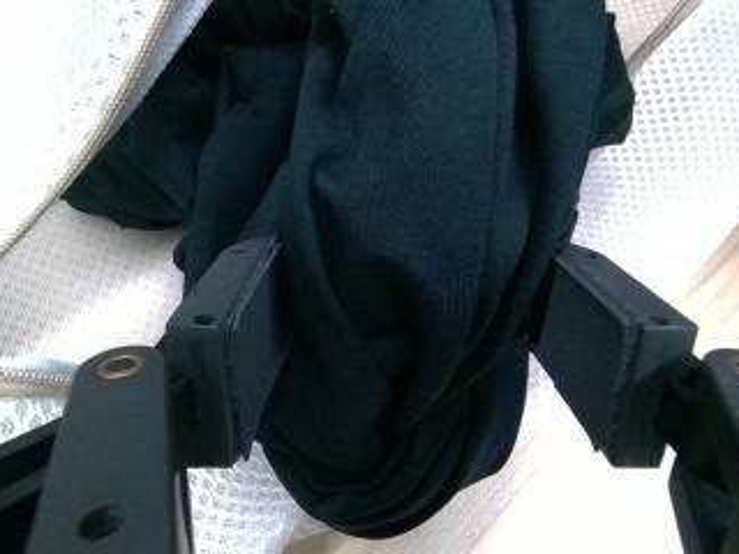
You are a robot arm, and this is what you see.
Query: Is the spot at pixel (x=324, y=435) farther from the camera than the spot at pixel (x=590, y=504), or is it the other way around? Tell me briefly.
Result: The spot at pixel (x=590, y=504) is farther.
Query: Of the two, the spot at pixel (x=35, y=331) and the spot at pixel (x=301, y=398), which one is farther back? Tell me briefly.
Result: I think the spot at pixel (x=35, y=331).
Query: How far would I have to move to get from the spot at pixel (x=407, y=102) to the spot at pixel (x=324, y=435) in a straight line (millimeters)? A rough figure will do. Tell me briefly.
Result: About 64 mm.
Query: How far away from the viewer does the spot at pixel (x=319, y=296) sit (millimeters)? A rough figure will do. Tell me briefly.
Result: Around 91 mm.
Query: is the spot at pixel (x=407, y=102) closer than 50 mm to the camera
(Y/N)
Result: N
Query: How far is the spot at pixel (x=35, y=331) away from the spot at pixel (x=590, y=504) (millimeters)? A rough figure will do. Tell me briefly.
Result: I'd say 178 mm.
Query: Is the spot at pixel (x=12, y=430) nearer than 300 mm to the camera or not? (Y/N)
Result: Y
